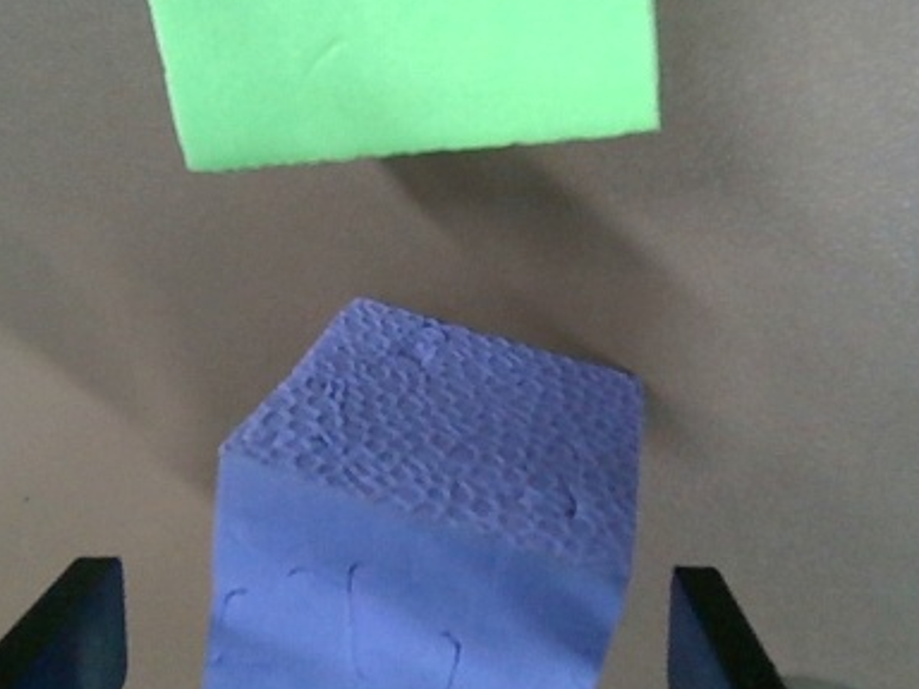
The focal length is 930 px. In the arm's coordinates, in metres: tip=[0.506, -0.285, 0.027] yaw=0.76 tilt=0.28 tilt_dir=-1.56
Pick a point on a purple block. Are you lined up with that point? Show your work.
Purple block: at (429, 599)
Where the gripper would land: (399, 612)
Error right in the picture ≈ 0.011 m
Error up in the picture ≈ 0.022 m
Picture right, in the arm's axes = (cos(yaw), sin(yaw)) = (cos(0.76), sin(0.76)) = (0.725, 0.689)
Picture up, in the arm's axes = (-sin(yaw), cos(yaw)) = (-0.689, 0.725)
Move = error right × picture right + error up × picture up = 0.011 × (0.725, 0.689) + 0.022 × (-0.689, 0.725) = (-0.007, 0.024) m
New position = tip + move = (0.506, -0.285) + (-0.007, 0.024) = (0.499, -0.261) m
Length of the move = √((-0.007)² + 0.024²) = 0.025 m
Lined up (within 0.02 m)? 0.025 ≥ 0.02, so no
